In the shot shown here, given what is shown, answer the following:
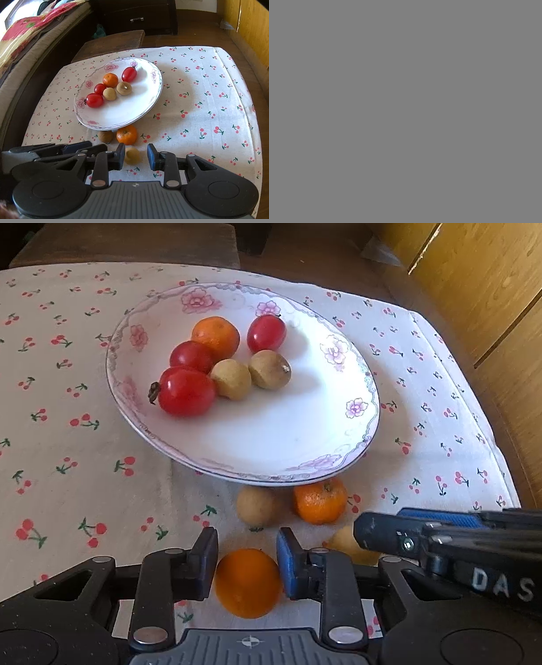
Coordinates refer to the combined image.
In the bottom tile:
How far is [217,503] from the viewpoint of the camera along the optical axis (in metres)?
0.184

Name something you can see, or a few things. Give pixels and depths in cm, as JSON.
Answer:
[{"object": "tangerine", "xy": [319, 500], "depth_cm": 18.0}, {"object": "brown fruit", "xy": [258, 507], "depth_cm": 16.9}, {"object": "floral plate", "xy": [295, 430], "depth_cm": 22.1}, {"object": "wooden stool", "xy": [127, 242], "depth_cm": 31.3}, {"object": "orange", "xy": [248, 584], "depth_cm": 12.8}]

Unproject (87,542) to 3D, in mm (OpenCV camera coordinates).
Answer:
(-94, 50, 147)

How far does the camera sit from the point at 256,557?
5.33 inches

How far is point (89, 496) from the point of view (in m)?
0.160

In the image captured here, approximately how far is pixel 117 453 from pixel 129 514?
3.9cm

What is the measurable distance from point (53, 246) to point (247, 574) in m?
0.408

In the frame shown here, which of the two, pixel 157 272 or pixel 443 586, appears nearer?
pixel 443 586

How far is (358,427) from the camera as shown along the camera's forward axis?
0.694ft

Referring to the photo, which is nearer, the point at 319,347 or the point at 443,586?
the point at 443,586

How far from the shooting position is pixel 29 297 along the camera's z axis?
8.91 inches

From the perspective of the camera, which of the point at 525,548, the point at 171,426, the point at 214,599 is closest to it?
the point at 525,548

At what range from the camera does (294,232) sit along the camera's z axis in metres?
1.056

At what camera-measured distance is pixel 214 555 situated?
124 millimetres

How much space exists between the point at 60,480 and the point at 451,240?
1032 millimetres

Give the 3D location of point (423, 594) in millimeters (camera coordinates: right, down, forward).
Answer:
(44, 41, 80)

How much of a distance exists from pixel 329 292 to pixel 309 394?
17.1 centimetres

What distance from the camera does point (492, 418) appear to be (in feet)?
2.156
